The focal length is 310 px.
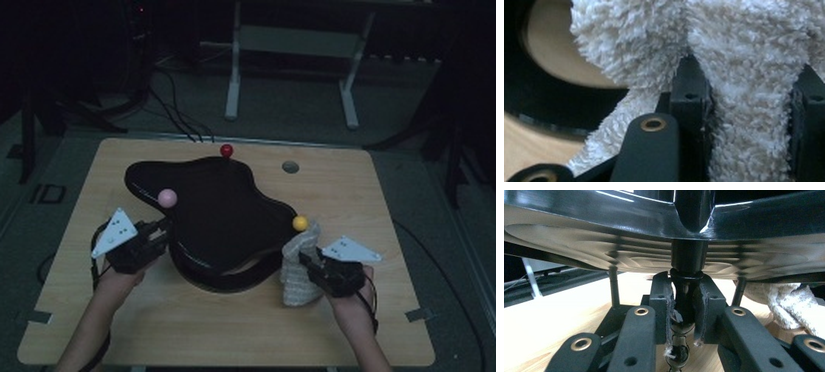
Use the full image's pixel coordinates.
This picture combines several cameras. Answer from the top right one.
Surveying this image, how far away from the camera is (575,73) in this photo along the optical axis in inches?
9.85

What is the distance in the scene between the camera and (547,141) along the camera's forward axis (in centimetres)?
21.9

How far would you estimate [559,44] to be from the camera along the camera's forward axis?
0.270m

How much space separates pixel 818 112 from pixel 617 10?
0.206 ft

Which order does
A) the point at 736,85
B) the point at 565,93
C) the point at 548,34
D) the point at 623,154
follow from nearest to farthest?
the point at 623,154 → the point at 736,85 → the point at 565,93 → the point at 548,34

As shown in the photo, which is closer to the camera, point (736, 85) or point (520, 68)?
point (736, 85)

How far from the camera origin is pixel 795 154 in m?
0.079

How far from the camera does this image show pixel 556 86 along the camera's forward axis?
0.791 feet

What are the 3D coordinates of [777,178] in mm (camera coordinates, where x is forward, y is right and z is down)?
(83, 31, 24)

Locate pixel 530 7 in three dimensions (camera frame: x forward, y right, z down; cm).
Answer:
(29.8, -12.3, -7.8)

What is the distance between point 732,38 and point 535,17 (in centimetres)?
25.1

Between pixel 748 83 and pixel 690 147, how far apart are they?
0.024 meters

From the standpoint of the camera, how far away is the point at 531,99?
0.770 ft

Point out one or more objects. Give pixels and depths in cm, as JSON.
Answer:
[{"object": "white towel", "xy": [743, 27], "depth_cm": 8.2}]

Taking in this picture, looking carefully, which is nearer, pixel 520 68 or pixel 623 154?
pixel 623 154

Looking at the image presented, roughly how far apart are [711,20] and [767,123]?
1.30 inches

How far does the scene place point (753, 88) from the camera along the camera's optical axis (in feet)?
0.274

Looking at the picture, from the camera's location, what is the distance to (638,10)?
0.300 feet
